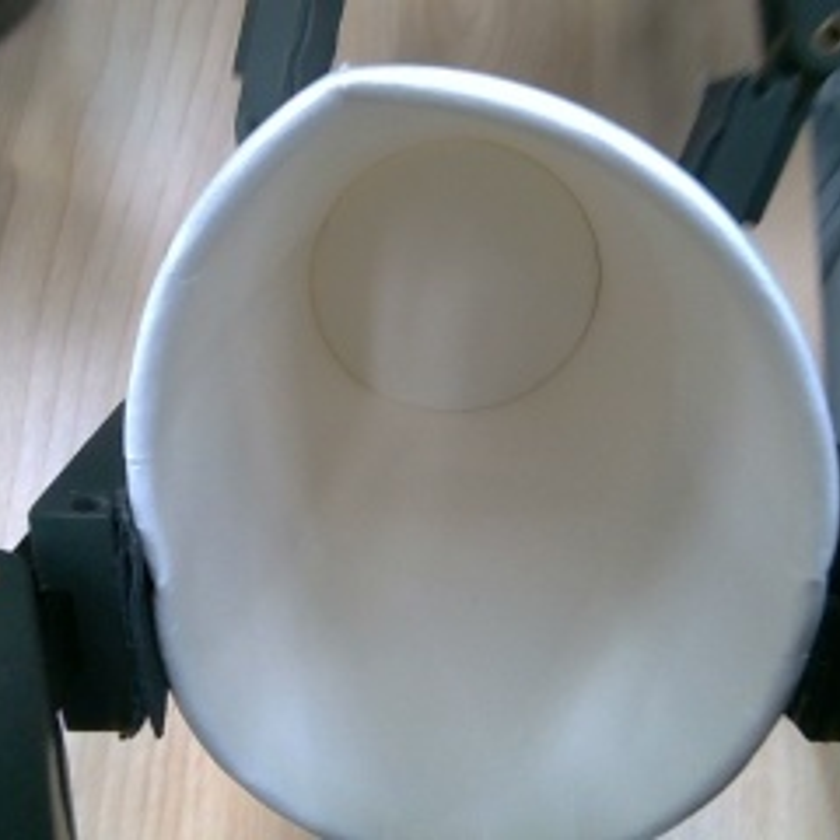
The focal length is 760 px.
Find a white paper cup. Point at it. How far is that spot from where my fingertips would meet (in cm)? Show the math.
Where the fingertips would meet: at (432, 463), depth ~ 11.2 cm
White paper cup: at (477, 488), depth ~ 12.4 cm
Ahead = object depth - fingertip depth = 12.4 - 11.2 = 1.2 cm
Right of the fingertips ~ 0.8 cm
Down from the fingertips ~ 0.5 cm
Distance = sqrt(ahead**2 + right**2 + down**2) = sqrt(1.2**2 + 0.8**2 + 0.5**2) = 1.5 cm
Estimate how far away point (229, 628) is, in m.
0.08
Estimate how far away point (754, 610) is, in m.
0.07
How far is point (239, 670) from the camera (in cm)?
8.0
